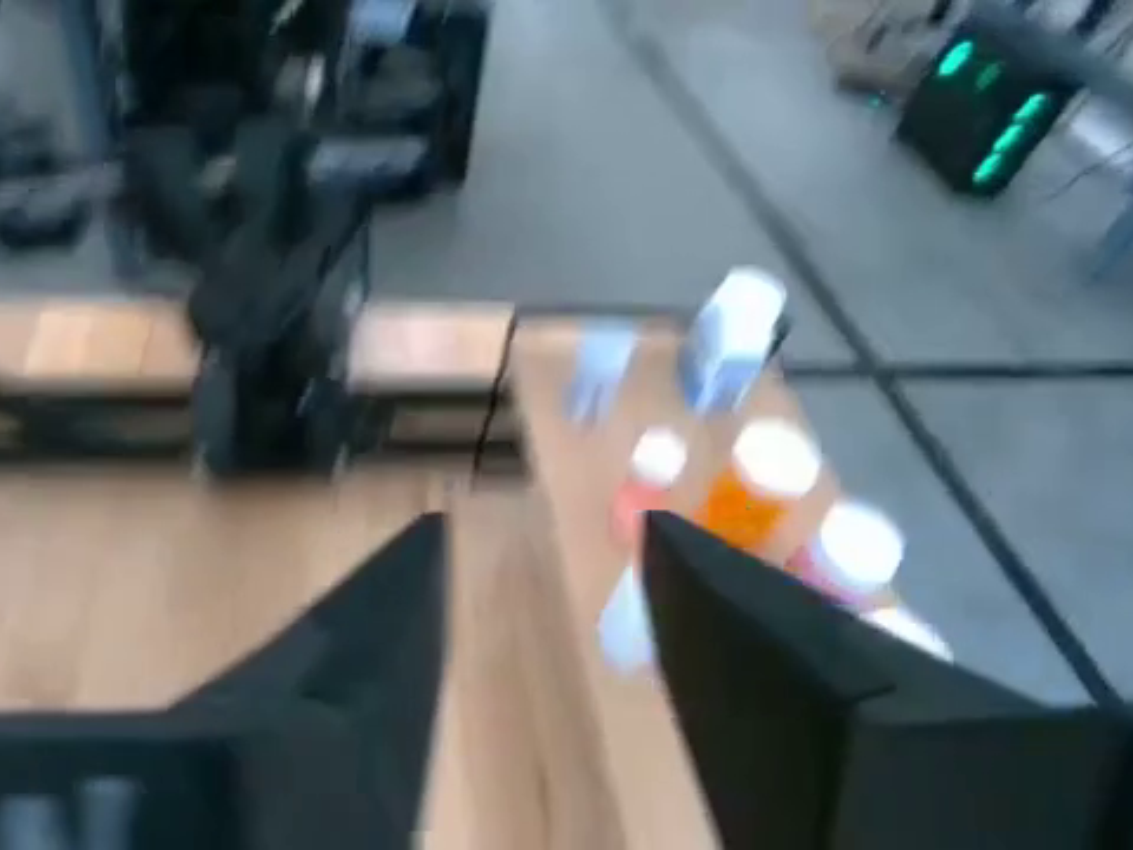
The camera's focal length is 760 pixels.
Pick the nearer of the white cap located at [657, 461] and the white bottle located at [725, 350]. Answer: white cap
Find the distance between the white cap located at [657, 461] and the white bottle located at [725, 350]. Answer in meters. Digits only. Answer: 0.114
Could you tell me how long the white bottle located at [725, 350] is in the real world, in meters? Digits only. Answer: 0.095
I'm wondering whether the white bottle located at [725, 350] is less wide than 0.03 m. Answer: no
